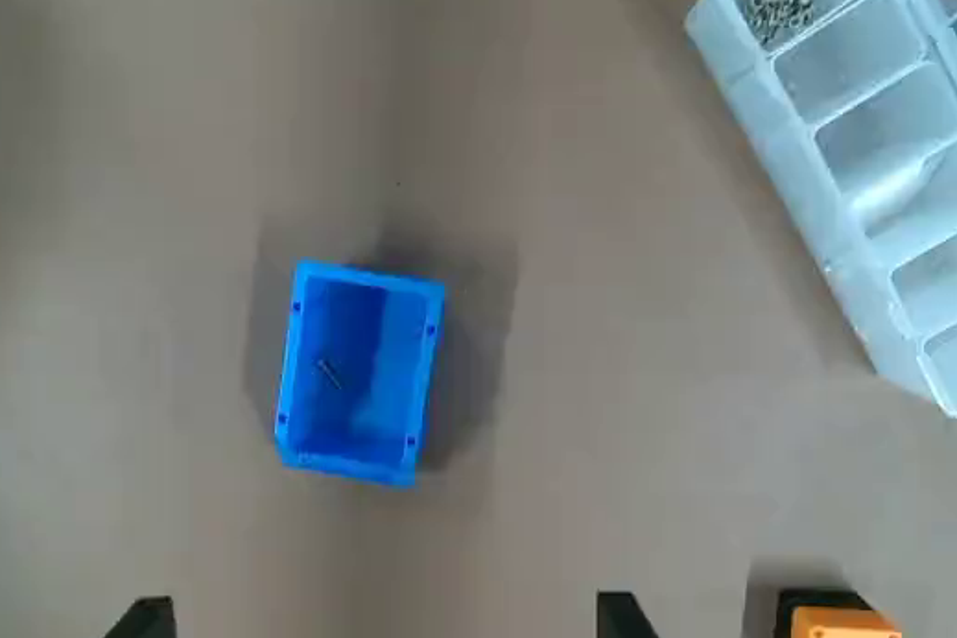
grip width for the blue storage box at column 362, row 336 (m) ... 0.111
distance from camera to the blue storage box at column 362, row 336 (m) ... 0.615
